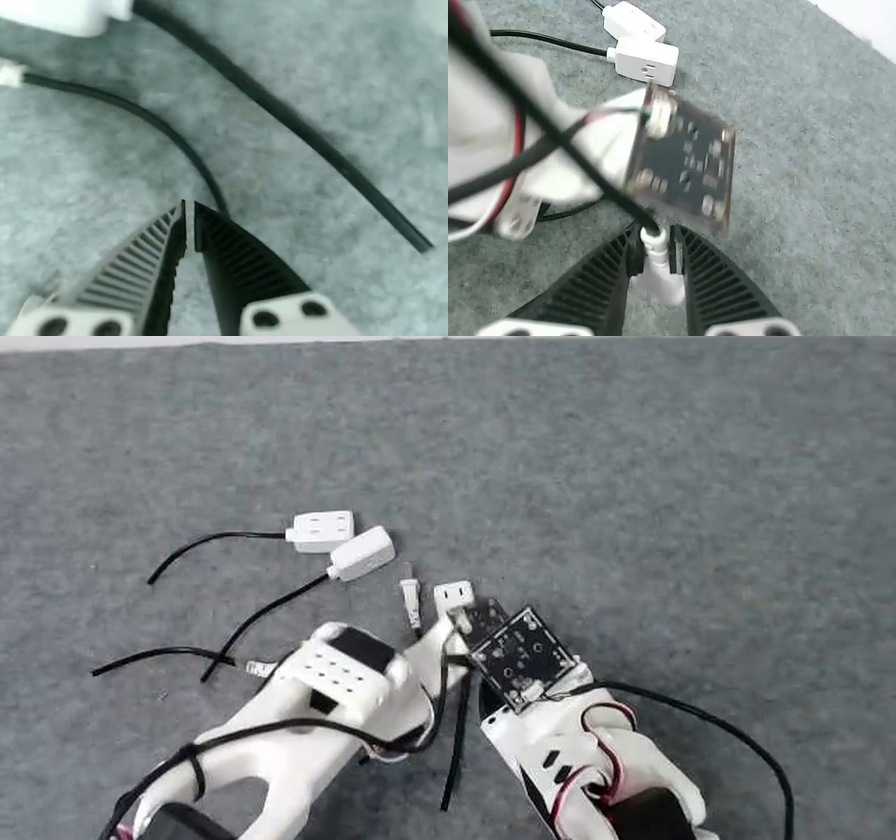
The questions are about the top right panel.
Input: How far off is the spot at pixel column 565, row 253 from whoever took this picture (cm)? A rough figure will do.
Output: The distance between the lens and the spot at pixel column 565, row 253 is 21 cm.
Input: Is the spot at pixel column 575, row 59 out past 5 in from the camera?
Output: Yes
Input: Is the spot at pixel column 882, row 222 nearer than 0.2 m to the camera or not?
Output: No
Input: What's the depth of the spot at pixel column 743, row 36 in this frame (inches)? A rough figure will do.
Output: The estimated depth of the spot at pixel column 743, row 36 from the camera is 14 in.
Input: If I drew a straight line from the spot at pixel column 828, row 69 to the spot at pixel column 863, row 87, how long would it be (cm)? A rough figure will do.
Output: Between the spot at pixel column 828, row 69 and the spot at pixel column 863, row 87, the distance is 4 cm.
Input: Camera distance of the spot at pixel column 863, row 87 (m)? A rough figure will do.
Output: Looking through the camera, the spot at pixel column 863, row 87 is about 0.35 m away.
